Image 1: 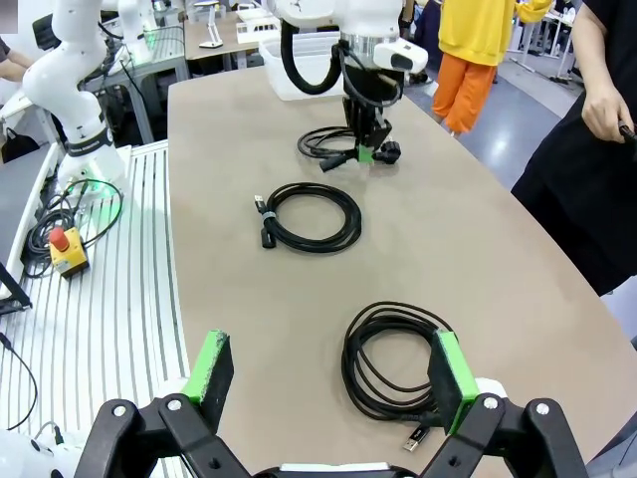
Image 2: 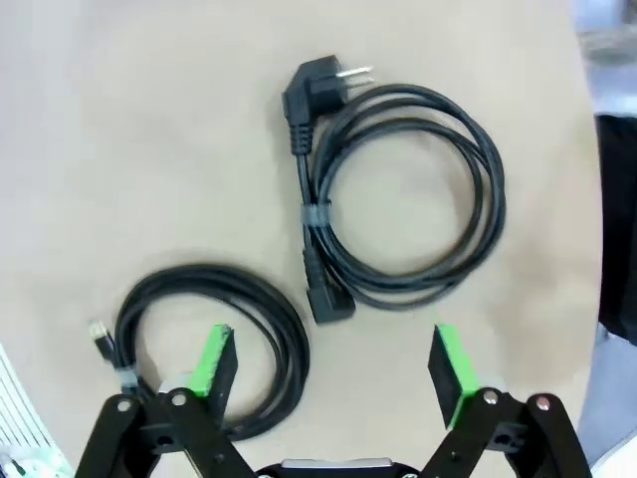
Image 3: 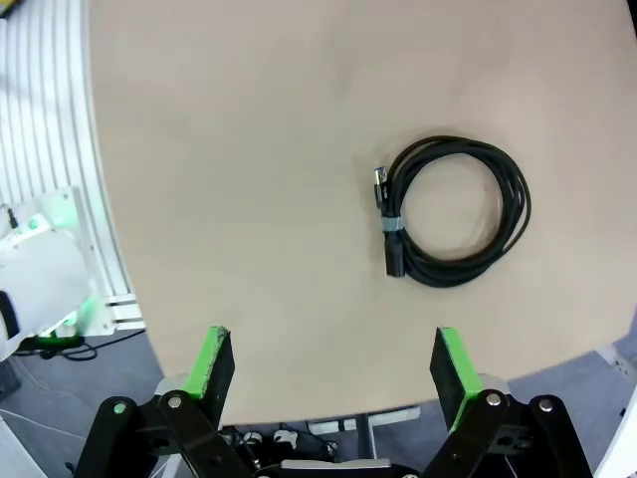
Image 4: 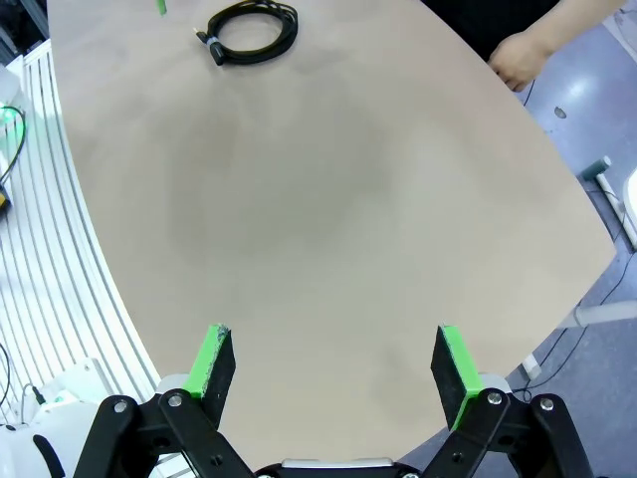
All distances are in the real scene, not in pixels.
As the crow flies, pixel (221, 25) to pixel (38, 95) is 0.525 m.
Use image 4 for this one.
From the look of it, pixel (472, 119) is 0.439 m from the camera.
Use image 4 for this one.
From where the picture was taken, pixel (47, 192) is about 0.539 m away.
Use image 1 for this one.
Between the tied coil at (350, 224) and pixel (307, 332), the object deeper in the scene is the tied coil at (350, 224).
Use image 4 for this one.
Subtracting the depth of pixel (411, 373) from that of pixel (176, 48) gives 0.091 m.
